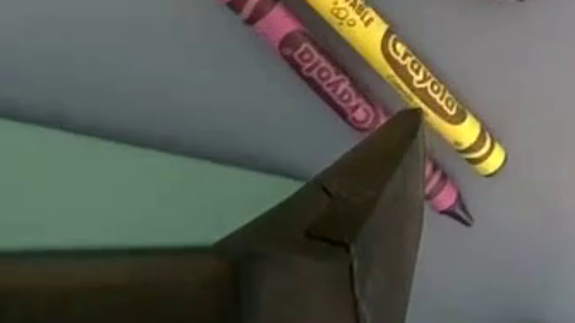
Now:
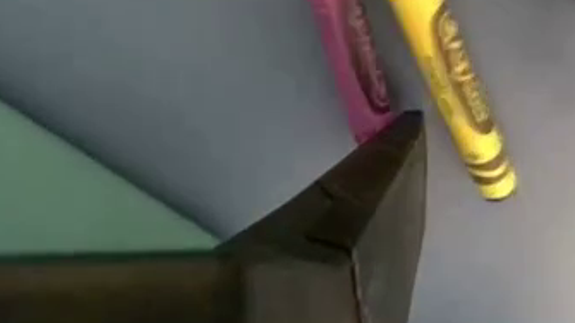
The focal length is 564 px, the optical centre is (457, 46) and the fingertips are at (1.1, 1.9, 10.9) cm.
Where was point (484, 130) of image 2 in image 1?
[459, 121]
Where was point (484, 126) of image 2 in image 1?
[458, 117]
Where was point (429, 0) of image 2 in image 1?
[374, 32]
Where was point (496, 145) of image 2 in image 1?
[475, 130]
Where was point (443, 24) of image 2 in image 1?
[393, 47]
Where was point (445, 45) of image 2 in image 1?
[400, 62]
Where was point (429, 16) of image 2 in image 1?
[379, 44]
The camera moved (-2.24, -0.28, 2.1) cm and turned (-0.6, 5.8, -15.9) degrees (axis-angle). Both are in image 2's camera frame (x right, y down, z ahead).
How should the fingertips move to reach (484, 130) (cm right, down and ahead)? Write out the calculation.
Same point in image 1: (459, 121)
Lens distortion: small
Corrected for the turn = (459, 121) rotated by (0.6, -5.8, 15.9) degrees = (383, 105)
Parallax in x = 383 − 484 = -101 px
Pixels from centre = 383 − 457 = -74 px
Depth = (focal length × move right − pixels from centre × move ahead) / parallax = (564 × (-2.24) − (-74) × 2.1) / (-101) = (-1263.36 − (-155.4)) / (-101) = -1107.96 / (-101) = 11.0 cm
Right of the camera = (x − centre x) × depth / focal length = (484 − 457) × 11.0 / 564 = 0.5 cm
Down from the camera = (y − centre y) × depth / focal length = (130 − 46) × 11.0 / 564 = 1.6 cm
From the fingertips = (right, down, depth) − fingertips = (0.5, 1.6, 11.0) − (1.1, 1.9, 10.9) = (-0.6, -0.3, 0.1) cm
Between the fingers? yes
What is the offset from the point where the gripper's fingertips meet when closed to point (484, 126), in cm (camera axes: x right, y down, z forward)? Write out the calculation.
Same point in image 1: (458, 117)
Lens distortion: small
Corrected for the turn = (458, 117) rotated by (0.6, -5.8, 15.9) degrees = (383, 101)
Parallax in x = 383 − 484 = -101 px
Pixels from centre = 383 − 457 = -74 px
Depth = (focal length × move right − pixels from centre × move ahead) / parallax = (564 × (-2.24) − (-74) × 2.1) / (-101) = (-1263.36 − (-155.4)) / (-101) = -1107.96 / (-101) = 11.0 cm
Right of the camera = (x − centre x) × depth / focal length = (484 − 457) × 11.0 / 564 = 0.5 cm
Down from the camera = (y − centre y) × depth / focal length = (126 − 46) × 11.0 / 564 = 1.6 cm
From the fingertips = (right, down, depth) − fingertips = (0.5, 1.6, 11.0) − (1.1, 1.9, 10.9) = (-0.6, -0.3, 0.1) cm
Between the fingers? yes
